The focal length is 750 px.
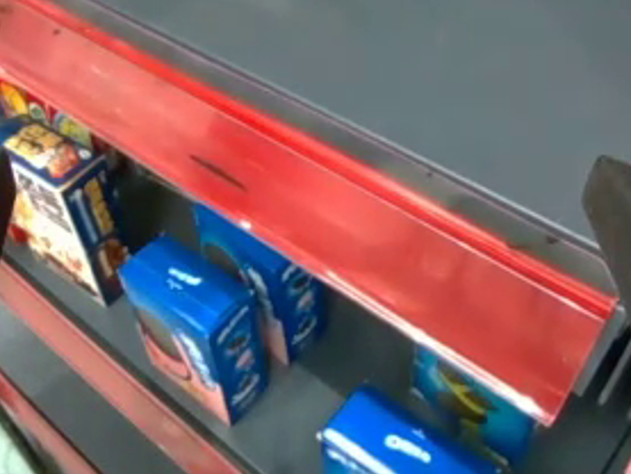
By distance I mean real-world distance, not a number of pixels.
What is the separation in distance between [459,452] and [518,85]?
0.268 metres

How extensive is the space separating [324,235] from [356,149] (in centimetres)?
3.1

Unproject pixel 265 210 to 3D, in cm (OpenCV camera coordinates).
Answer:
(-1.7, -0.9, 24.9)

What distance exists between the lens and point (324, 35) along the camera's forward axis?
25.8 centimetres

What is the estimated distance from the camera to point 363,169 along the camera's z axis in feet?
0.714

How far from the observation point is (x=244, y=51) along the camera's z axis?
10.07 inches

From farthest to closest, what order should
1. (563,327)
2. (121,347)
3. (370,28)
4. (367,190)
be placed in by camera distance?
(121,347) > (370,28) > (367,190) > (563,327)

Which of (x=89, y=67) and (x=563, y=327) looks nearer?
(x=563, y=327)

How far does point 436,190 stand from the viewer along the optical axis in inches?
8.28

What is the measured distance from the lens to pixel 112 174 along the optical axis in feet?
1.949

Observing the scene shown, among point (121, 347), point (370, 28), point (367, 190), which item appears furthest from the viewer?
point (121, 347)

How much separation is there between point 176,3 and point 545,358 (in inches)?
7.22

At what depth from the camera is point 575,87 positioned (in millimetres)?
230

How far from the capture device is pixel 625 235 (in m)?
0.113

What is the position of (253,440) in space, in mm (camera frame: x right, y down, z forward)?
(-49, 157, 578)

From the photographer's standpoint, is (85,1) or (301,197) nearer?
(301,197)

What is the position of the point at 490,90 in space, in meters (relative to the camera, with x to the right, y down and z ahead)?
(0.054, -0.046, 0.232)

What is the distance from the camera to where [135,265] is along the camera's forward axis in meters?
0.548

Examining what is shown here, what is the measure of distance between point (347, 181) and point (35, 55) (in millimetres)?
163

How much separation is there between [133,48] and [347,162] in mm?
99

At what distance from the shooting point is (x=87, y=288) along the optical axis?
674mm

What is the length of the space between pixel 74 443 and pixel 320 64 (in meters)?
0.762

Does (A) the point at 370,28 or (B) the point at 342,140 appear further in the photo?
(A) the point at 370,28
